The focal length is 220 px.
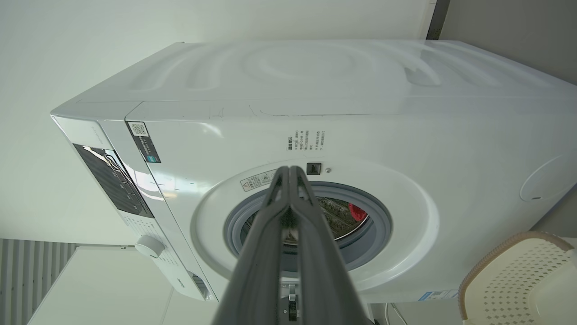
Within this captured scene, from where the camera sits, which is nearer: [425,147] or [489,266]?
[425,147]

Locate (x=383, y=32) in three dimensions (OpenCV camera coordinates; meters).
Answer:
(0.327, -0.434, 0.741)

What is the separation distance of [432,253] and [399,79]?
36.5 cm

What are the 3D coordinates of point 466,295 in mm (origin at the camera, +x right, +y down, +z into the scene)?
(389, 295, 459)

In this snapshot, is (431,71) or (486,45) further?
(486,45)

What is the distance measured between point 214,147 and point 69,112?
0.201 metres

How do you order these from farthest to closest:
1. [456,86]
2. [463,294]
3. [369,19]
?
[369,19] → [463,294] → [456,86]

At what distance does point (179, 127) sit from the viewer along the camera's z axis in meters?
0.275

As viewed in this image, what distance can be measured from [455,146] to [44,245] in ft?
7.349

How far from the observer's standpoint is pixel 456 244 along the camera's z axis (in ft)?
1.456

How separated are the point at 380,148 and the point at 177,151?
27.2cm

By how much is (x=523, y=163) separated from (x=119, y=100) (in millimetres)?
598

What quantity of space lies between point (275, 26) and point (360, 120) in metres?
0.623

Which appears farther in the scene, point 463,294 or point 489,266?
point 463,294

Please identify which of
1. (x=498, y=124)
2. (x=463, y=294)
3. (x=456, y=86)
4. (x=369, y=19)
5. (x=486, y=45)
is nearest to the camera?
(x=498, y=124)

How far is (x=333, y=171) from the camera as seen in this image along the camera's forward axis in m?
0.346

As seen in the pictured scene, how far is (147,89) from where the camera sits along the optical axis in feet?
1.119

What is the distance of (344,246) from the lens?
584 mm

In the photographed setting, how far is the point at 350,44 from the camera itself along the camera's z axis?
0.632m

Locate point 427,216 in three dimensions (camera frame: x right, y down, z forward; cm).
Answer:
(26.0, 10.4, 40.4)

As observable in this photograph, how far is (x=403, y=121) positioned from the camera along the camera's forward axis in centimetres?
27.2

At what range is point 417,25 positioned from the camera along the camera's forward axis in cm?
72.5

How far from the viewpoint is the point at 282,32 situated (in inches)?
29.28
